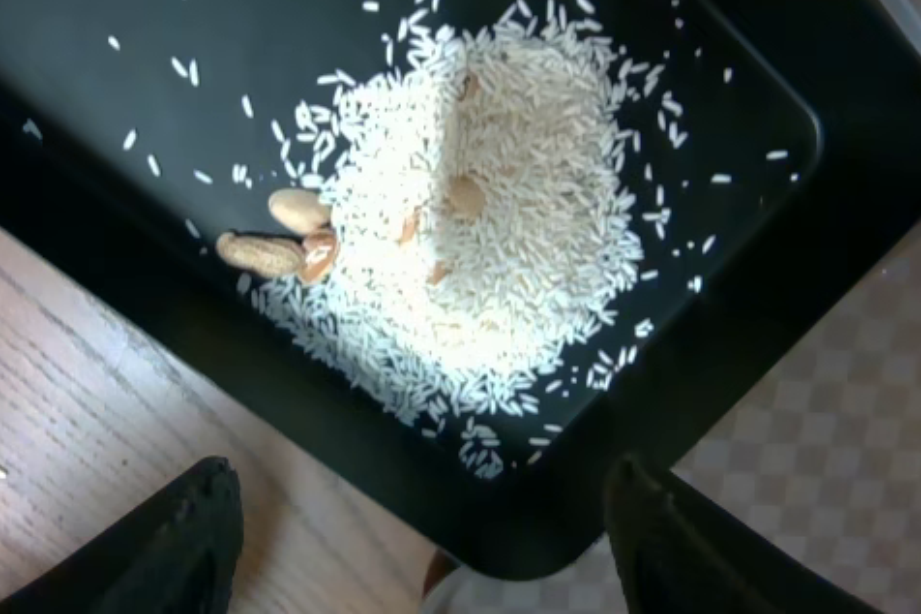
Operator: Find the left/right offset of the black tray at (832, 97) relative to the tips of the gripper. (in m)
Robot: Roughly 0.13 m right for the black tray at (832, 97).
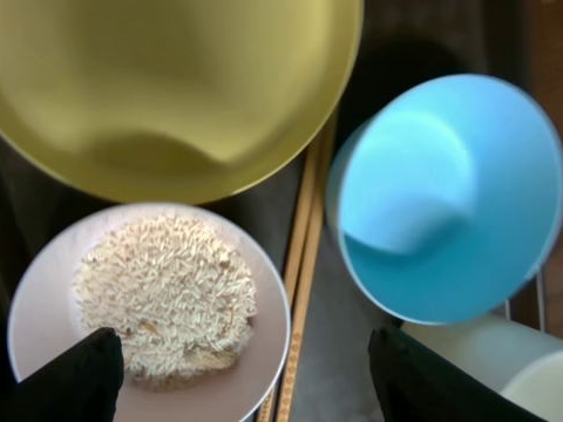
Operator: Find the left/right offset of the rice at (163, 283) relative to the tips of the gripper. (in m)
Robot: Roughly 0.04 m left for the rice at (163, 283).
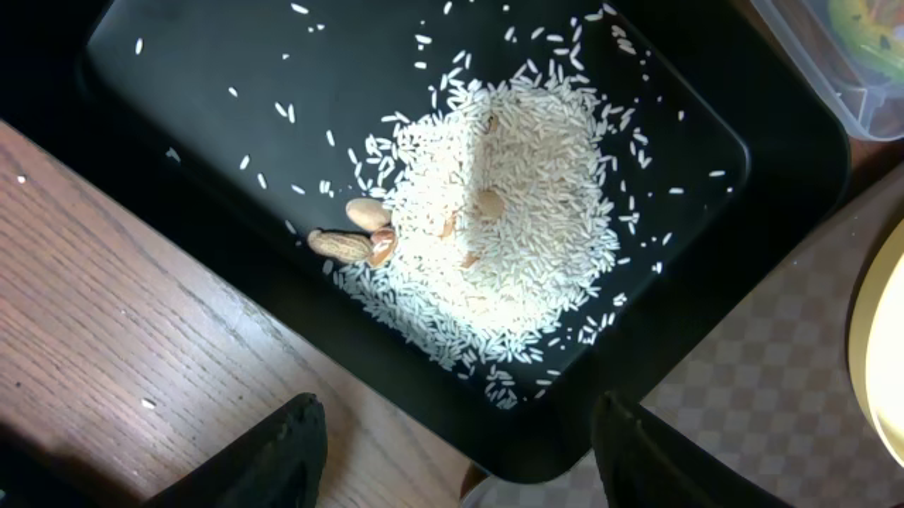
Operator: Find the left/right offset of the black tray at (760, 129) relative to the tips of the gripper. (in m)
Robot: Roughly 0.13 m right for the black tray at (760, 129).
